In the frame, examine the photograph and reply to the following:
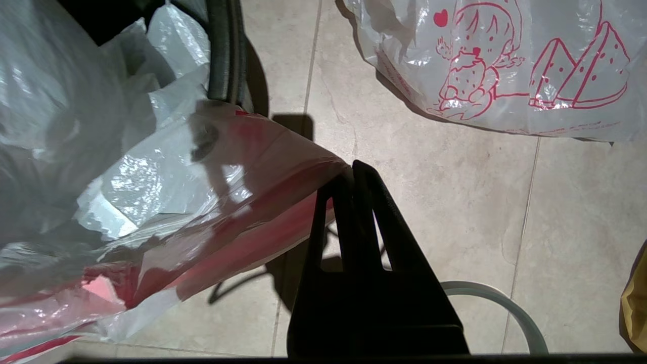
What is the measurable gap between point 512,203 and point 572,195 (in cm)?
9.0

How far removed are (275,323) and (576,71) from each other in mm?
438

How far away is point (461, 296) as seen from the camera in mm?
428

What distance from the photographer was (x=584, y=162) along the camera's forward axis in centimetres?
43.9

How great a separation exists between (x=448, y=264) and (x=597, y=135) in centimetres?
23.4

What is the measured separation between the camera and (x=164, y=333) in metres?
0.403

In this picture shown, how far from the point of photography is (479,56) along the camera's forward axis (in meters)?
0.309

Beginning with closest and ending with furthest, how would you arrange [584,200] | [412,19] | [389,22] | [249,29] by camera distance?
[412,19] → [389,22] → [249,29] → [584,200]

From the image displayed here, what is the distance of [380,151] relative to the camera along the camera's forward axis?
1.347ft

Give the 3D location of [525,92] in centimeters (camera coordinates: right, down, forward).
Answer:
(20.8, -9.5, 33.6)

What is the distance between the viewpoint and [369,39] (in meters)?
0.365

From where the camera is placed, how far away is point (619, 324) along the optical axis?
455mm

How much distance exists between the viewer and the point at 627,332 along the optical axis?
45.7cm

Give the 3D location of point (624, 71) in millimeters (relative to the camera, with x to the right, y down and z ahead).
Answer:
(304, -115, 328)

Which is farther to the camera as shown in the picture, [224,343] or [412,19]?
[224,343]

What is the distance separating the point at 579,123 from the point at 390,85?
214mm

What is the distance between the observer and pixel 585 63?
1.057 ft

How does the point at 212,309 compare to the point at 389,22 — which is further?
the point at 212,309

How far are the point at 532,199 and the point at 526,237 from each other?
51mm

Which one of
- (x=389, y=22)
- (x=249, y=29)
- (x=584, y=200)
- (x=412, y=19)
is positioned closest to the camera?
(x=412, y=19)

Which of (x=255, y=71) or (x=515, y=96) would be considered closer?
(x=515, y=96)

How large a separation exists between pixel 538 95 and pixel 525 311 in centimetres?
28.8

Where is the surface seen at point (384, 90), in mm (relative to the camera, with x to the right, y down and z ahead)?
(75, -117, 407)
